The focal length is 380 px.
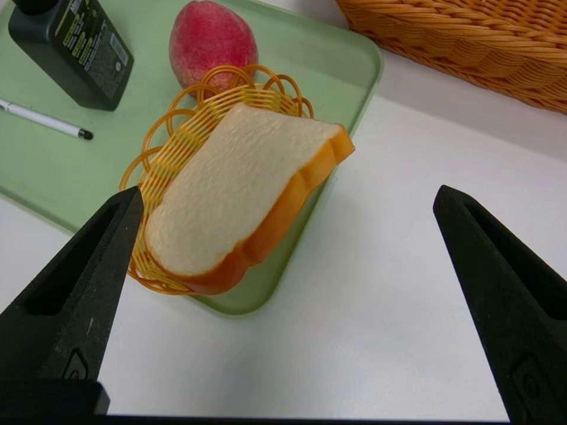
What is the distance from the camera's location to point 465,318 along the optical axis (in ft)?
0.934

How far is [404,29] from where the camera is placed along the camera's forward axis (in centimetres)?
30.0

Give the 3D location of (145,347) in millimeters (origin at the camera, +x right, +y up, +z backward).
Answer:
(-106, -104, -285)

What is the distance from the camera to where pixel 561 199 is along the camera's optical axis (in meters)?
0.307

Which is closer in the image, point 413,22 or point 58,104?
point 413,22

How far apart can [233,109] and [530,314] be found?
0.255 meters

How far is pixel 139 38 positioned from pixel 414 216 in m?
0.304

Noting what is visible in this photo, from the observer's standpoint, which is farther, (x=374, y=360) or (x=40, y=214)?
(x=40, y=214)

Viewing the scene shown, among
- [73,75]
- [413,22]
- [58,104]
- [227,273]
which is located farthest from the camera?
[58,104]

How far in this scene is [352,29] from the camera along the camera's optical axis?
348 millimetres

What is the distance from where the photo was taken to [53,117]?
34.1 cm

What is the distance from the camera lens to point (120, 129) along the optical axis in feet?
1.106

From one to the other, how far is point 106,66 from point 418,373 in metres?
0.343

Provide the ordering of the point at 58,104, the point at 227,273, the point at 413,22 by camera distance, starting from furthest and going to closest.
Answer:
the point at 58,104 > the point at 413,22 > the point at 227,273

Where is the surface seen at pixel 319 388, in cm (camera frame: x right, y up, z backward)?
(2.5, -12.6, -27.4)

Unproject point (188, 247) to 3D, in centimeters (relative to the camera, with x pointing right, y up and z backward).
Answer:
(-5.9, -2.2, -23.2)

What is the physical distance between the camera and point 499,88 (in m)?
0.328

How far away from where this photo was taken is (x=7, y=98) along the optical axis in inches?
13.91

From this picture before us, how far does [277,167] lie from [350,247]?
103 millimetres

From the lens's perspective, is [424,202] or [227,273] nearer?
[227,273]

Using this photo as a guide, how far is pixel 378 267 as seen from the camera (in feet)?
0.975

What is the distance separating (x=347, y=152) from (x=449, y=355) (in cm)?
16.3

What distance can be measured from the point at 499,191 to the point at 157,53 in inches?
12.68
